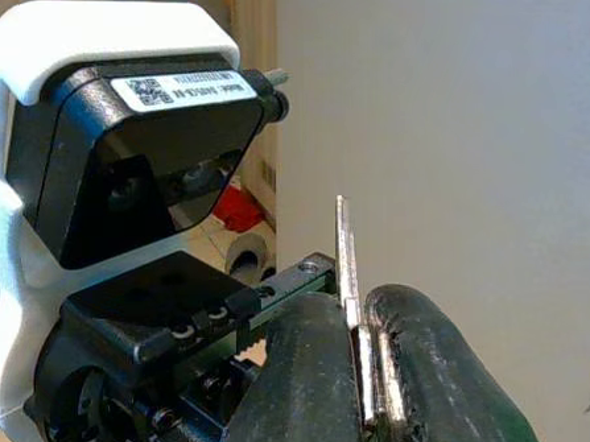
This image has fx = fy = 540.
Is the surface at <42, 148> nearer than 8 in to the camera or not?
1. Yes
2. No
1.
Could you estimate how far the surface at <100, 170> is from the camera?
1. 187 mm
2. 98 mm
2.
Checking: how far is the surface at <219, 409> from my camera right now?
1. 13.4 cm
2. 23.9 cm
1.
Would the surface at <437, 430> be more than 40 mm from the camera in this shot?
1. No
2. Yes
2.
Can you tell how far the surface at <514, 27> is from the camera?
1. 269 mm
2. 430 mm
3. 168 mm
2.
